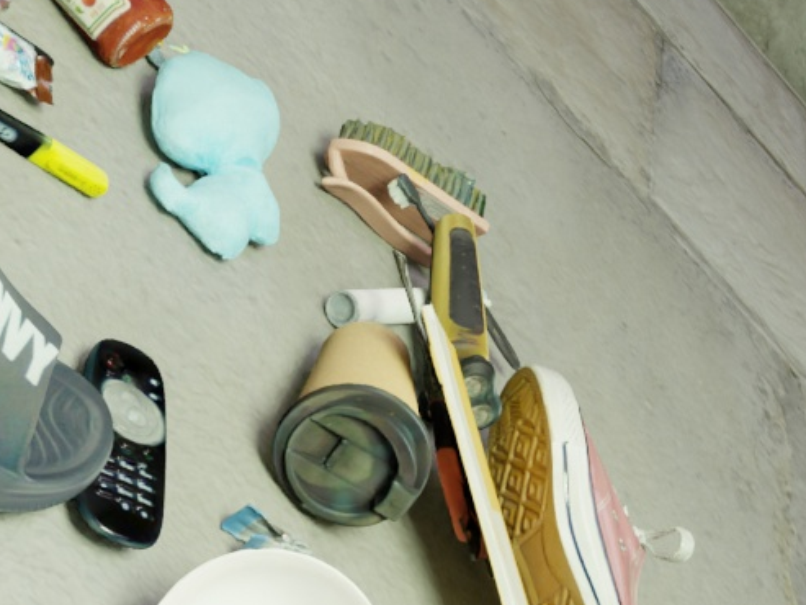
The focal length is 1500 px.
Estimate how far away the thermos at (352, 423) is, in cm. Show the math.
Opposite edges: (352, 322), (352, 526)
Real span parallel to the image plane: about 12.4 cm
Apparent span = 526 - 322 = 204 px
Distance = focal length * real span / apparent span = 1500 * 12.4 / 204 = 91.2 cm
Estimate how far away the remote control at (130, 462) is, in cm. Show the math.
Opposite edges: (129, 343), (117, 546)
Real span parallel to the image plane: about 10.5 cm
Apparent span = sqrt((129 - 117)^2 + (546 - 343)^2) = 203 px
Distance = focal length * real span / apparent span = 1500 * 10.5 / 203 = 77.6 cm
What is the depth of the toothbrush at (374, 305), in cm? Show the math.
Opposite edges: (323, 310), (412, 309)
Real span parallel to the image plane: about 6.7 cm
Apparent span = sqrt((412 - 323)^2 + (310 - 309)^2) = 89 px
Distance = focal length * real span / apparent span = 1500 * 6.7 / 89 = 112.9 cm
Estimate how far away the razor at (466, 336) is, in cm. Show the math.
Opposite edges: (449, 213), (485, 440)
Real span parallel to the image plane: about 16.6 cm
Apparent span = sqrt((485 - 449)^2 + (440 - 213)^2) = 230 px
Distance = focal length * real span / apparent span = 1500 * 16.6 / 230 = 108.3 cm
